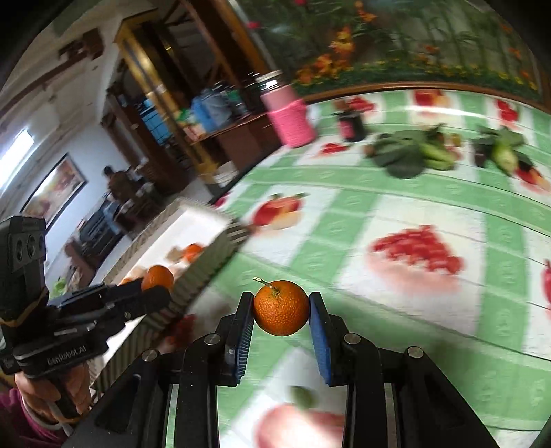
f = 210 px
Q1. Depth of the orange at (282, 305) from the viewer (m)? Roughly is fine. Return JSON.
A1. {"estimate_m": 0.10}

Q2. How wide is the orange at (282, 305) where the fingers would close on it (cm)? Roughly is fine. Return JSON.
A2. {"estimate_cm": 3}

